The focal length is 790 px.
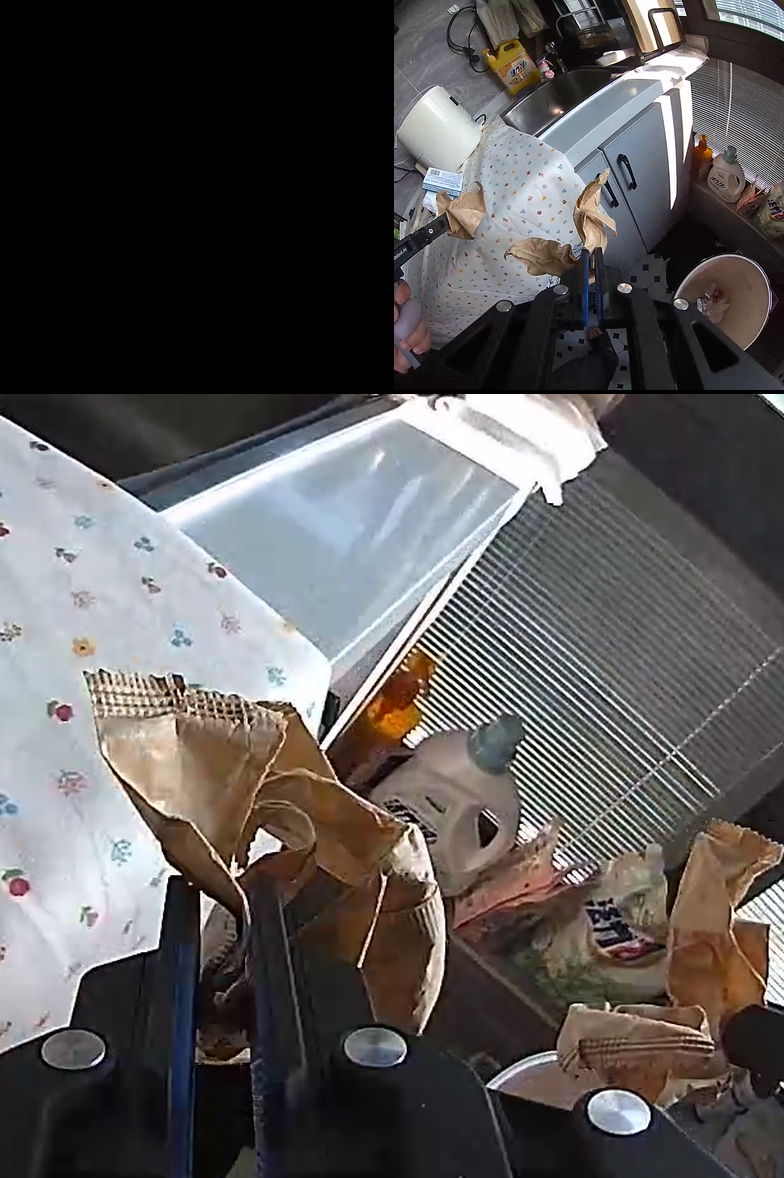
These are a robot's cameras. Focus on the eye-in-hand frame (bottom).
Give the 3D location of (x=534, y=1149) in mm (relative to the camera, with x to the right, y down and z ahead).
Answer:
(16, 37, 75)

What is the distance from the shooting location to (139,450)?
537mm

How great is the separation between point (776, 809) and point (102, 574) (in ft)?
2.638

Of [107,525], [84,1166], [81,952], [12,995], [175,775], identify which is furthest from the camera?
[107,525]

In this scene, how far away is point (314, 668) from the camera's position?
282mm

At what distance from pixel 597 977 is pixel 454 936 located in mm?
187

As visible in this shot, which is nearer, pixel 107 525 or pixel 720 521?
pixel 107 525

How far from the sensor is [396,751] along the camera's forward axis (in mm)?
915

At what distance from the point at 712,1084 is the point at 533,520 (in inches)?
26.48

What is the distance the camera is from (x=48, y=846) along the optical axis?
0.626ft

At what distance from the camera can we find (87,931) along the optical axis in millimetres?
200

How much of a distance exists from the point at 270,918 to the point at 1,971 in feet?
0.342

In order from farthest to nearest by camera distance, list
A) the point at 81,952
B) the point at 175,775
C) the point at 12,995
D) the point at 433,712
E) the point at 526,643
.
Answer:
the point at 433,712 > the point at 526,643 > the point at 81,952 > the point at 12,995 > the point at 175,775

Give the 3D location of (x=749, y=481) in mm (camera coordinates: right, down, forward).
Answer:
(349, -266, 648)

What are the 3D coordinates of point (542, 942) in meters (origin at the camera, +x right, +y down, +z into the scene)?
(0.191, 0.192, 0.953)

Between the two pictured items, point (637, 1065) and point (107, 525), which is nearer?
point (637, 1065)

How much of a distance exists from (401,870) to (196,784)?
0.137 feet

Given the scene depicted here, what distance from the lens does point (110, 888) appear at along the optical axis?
0.669ft

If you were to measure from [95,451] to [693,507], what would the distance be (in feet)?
1.777

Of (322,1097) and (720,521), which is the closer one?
(322,1097)

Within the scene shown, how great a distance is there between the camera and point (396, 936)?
0.139 metres

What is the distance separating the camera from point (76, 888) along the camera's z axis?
0.634 feet

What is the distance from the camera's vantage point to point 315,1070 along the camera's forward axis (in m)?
0.079
